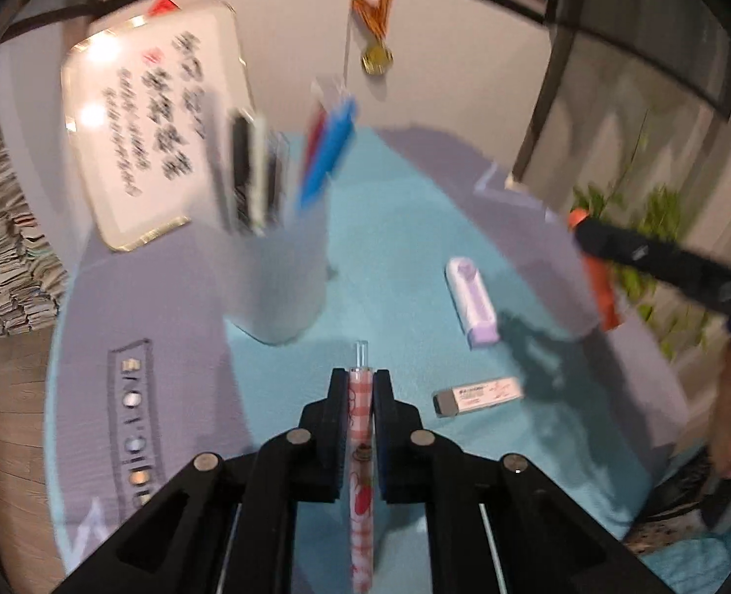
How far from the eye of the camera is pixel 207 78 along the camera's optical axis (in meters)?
0.212

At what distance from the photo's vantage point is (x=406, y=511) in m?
0.131

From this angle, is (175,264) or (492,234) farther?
(492,234)

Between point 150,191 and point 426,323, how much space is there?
0.279 m

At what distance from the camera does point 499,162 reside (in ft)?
2.507

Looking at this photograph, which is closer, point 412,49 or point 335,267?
point 335,267

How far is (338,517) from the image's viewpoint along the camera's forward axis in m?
0.126

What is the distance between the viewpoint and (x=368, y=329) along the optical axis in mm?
206

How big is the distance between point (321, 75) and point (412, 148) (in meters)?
0.276

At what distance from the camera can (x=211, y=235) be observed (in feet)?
0.392

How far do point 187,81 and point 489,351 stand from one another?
1.202 ft

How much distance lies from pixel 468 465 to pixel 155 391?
188 mm

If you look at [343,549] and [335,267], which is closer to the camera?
[343,549]

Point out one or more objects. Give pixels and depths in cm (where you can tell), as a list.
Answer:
- round table (88,326)
- pink checked pen (362,478): 9.9 cm
- purple-and-white correction tape (473,302): 21.1 cm
- grey-capped eraser (478,397): 16.9 cm
- frosted pen cup (280,272): 14.4 cm
- framed calligraphy board (142,125): 19.2 cm

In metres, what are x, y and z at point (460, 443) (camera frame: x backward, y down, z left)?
(-0.158, 0.087, -0.057)

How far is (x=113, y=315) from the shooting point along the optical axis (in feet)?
0.603

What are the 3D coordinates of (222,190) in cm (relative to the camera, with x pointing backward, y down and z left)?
(-14.4, -5.8, 7.8)

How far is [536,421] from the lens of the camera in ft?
0.551
